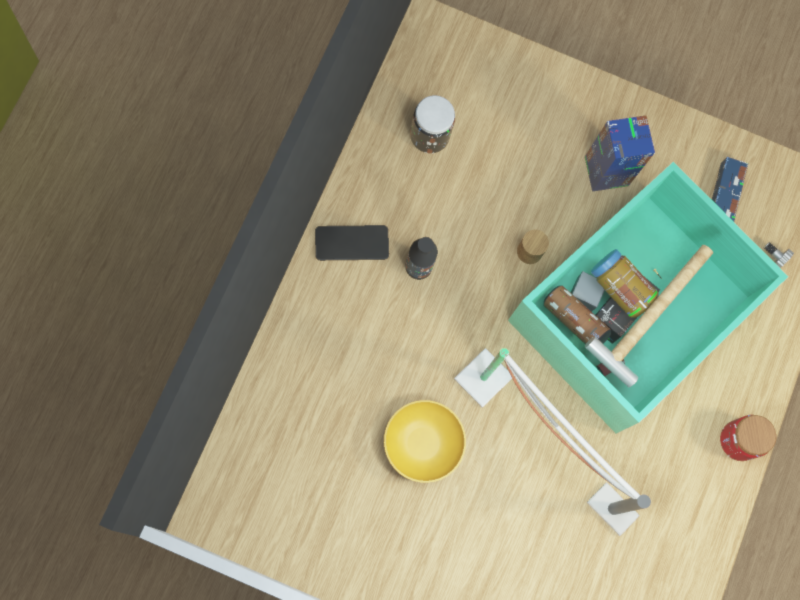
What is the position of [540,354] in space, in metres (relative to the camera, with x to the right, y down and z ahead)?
(0.272, 0.106, 2.306)

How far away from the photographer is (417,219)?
2.355 m

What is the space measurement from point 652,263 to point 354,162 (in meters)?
0.625

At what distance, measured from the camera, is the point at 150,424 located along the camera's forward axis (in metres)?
1.697

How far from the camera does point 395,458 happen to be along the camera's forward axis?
2225mm

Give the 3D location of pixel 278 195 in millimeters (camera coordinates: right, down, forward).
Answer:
(-189, -163, 1853)

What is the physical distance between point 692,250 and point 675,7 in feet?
3.687

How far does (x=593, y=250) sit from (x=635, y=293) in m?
0.194

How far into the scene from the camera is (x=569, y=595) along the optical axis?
2.208 m

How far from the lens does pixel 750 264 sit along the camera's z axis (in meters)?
2.256

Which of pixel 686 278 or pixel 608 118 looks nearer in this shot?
pixel 686 278

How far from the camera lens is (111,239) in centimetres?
298.7

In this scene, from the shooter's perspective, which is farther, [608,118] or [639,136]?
[608,118]

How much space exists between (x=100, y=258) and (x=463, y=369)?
1.138 m

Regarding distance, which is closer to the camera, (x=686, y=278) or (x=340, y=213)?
(x=686, y=278)

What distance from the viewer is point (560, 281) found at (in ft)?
7.684

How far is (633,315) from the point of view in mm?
2214
